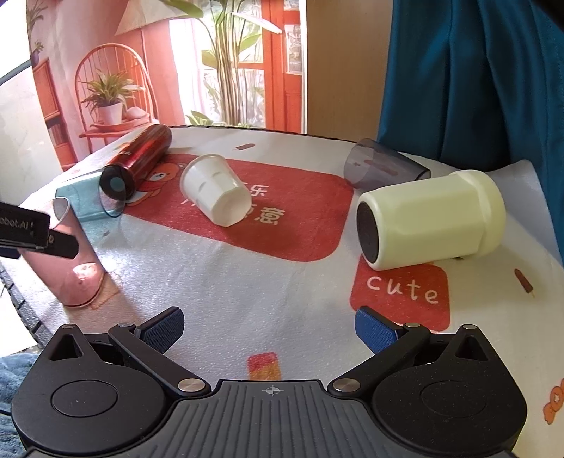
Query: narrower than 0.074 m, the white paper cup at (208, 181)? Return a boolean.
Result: true
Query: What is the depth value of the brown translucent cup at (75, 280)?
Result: 0.192 m
